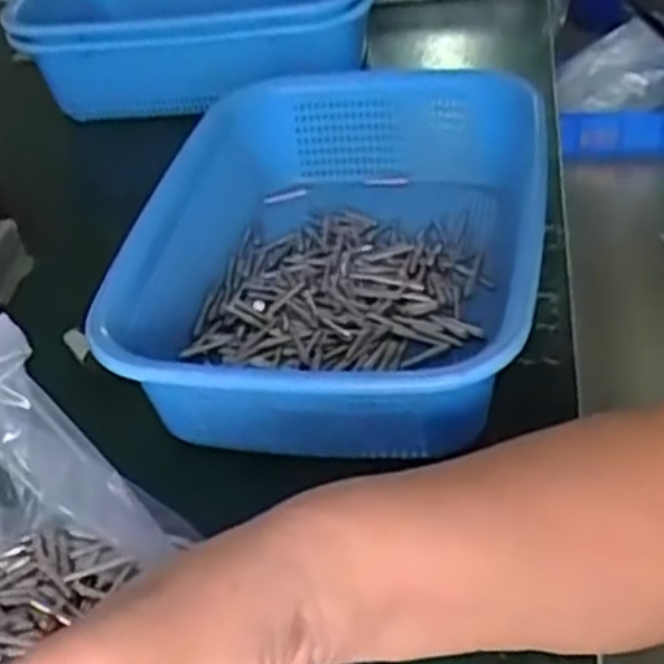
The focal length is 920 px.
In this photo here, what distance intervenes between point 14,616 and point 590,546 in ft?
0.783

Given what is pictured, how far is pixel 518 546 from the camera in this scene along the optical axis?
0.990 ft

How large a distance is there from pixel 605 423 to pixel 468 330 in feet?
0.468

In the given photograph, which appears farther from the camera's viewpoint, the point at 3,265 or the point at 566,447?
the point at 3,265

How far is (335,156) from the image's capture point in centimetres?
63.3

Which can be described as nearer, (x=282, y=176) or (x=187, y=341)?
(x=187, y=341)

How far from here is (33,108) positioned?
2.648ft

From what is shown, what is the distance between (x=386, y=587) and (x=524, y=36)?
0.718 metres

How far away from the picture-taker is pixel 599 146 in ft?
7.591

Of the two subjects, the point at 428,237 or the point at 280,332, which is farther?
the point at 428,237

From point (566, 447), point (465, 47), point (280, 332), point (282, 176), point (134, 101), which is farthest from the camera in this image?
point (465, 47)

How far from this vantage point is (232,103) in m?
0.610

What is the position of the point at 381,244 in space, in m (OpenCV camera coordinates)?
(0.030, -0.053, 0.565)

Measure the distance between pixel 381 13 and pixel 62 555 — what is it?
64.8 centimetres

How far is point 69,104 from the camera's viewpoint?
30.51 inches

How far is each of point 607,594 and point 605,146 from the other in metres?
2.147

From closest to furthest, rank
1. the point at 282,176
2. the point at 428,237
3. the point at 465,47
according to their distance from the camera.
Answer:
the point at 428,237 < the point at 282,176 < the point at 465,47

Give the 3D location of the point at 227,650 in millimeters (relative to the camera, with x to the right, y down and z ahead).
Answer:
(-29, 89, 253)

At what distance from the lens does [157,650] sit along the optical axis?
24.8cm

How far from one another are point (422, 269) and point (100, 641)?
0.333 meters

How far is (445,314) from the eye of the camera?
0.510 metres

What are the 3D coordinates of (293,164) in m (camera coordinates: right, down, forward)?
(-0.026, -0.114, 0.634)

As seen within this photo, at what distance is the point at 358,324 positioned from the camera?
502 millimetres
